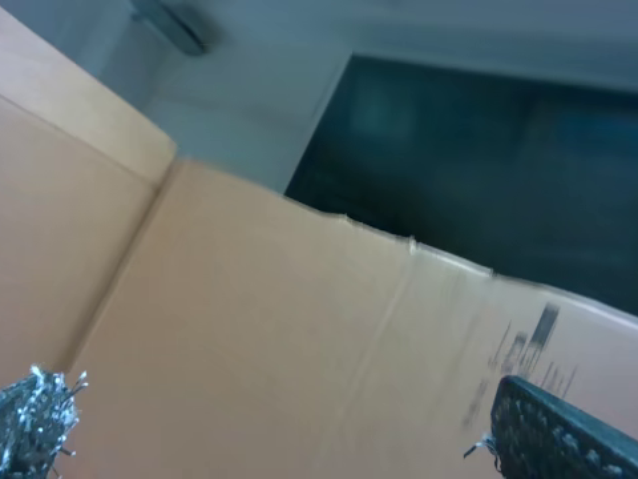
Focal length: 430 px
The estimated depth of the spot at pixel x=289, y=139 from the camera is 320.2 centimeters.
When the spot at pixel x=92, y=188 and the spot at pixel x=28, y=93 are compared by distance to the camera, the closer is the spot at pixel x=28, y=93.
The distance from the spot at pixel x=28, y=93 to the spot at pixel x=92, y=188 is 26.4 centimeters.
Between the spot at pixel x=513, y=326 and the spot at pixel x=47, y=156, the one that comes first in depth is the spot at pixel x=513, y=326.
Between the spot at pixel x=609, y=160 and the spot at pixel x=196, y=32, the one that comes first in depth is the spot at pixel x=609, y=160.
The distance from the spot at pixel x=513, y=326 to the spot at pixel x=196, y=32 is 415.7 centimeters.
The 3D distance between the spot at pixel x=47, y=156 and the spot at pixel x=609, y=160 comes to 261.3 centimeters.
